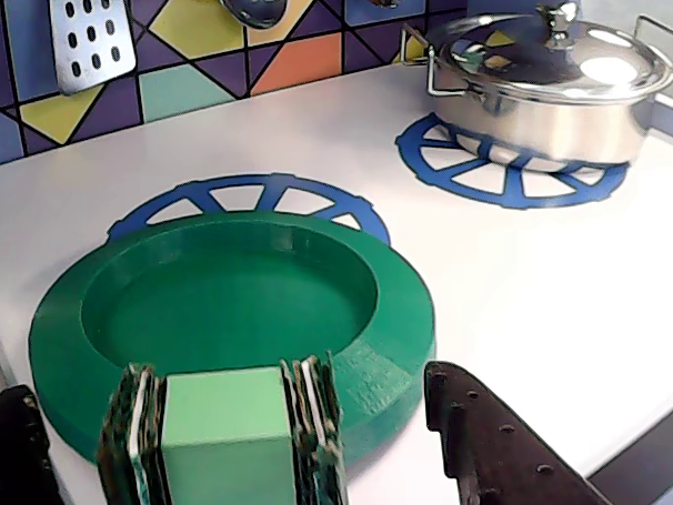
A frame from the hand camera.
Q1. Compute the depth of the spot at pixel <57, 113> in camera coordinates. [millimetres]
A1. Around 367 millimetres

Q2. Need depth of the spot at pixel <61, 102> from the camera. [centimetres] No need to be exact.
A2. Around 37 centimetres

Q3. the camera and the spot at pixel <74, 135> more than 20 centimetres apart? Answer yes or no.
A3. Yes

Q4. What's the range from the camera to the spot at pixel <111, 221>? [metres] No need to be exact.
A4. Around 0.31 metres

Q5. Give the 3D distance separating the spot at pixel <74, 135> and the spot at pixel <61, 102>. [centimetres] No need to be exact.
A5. Around 2 centimetres

